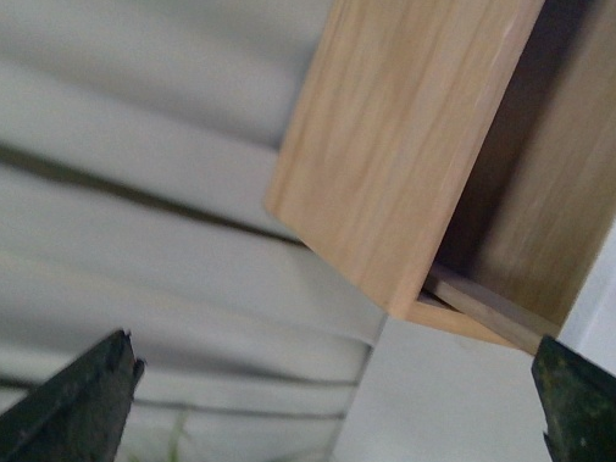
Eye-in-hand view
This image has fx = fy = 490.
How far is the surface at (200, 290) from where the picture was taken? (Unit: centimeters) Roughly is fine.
Somewhere near 48 cm.

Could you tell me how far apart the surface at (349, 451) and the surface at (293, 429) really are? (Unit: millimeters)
Roughly 92 mm.

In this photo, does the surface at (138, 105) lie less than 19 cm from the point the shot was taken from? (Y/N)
N.

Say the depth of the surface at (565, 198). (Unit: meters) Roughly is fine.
Estimated at 0.30 m.

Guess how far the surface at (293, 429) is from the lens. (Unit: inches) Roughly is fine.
Roughly 24 in.

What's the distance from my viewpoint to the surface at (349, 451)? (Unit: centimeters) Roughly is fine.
I'd say 53 cm.

